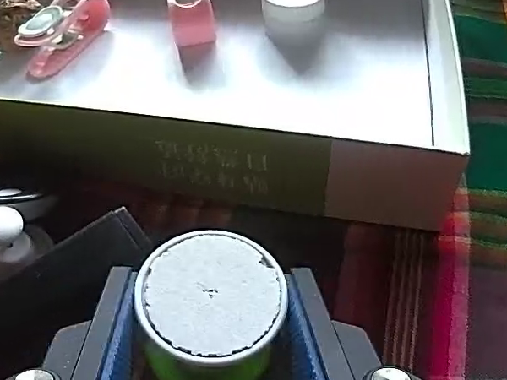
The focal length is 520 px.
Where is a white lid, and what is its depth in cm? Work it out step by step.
Position in the image: (291, 3)
Endpoints: (262, 2), (324, 2)
Apparent size = 324 - 262 = 62 px
Real size: about 2.6 cm
Distance = focal length * real size / apparent size = 520 * 2.6 / 62 = 21.8 cm
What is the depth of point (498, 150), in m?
0.167
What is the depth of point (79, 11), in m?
0.223
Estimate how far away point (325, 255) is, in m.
0.149
